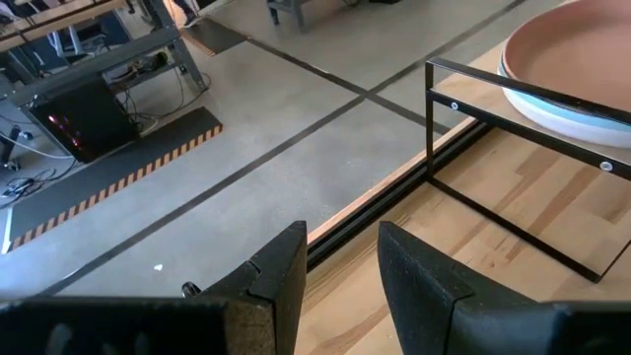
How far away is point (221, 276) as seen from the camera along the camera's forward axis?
4.714 feet

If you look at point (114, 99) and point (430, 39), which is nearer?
point (114, 99)

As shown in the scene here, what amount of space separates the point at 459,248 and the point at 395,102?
187.5cm

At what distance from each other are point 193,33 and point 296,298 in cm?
488.8

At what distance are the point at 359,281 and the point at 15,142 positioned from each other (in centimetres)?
345.1

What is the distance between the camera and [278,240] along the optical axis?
88 mm

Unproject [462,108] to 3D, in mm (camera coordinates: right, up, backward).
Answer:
(144, 70, -314)

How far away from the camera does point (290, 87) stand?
8.453ft

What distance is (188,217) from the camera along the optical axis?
176.3 cm

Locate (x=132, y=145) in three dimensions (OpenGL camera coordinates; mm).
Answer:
(-1438, 270, -2467)

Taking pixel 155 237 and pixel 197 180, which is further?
pixel 197 180

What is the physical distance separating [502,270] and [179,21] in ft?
17.139

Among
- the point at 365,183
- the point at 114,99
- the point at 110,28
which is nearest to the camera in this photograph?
the point at 365,183

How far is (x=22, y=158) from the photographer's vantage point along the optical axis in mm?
2704

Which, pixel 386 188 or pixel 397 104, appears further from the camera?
pixel 397 104

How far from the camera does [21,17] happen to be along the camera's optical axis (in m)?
2.350

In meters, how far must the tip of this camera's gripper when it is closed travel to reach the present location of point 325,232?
0.295

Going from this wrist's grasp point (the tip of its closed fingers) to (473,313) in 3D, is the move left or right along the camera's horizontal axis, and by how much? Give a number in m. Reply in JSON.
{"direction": "right", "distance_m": 0.017}

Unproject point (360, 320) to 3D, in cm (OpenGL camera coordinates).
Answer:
(4.4, -14.6, -33.0)

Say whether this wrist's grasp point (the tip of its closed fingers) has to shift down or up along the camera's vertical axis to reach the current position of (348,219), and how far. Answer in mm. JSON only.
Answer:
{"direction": "down", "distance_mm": 31}

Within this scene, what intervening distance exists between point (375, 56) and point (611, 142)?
2.610 meters

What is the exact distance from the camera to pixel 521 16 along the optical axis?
2.594 metres

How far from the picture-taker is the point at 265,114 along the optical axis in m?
2.349

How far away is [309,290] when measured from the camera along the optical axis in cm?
36.6

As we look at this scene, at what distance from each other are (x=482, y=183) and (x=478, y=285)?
1.307ft

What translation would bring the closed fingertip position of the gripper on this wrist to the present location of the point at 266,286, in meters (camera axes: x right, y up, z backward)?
(-0.020, -0.002, 0.046)

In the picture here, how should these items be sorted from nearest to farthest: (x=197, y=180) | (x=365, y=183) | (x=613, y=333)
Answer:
1. (x=613, y=333)
2. (x=365, y=183)
3. (x=197, y=180)
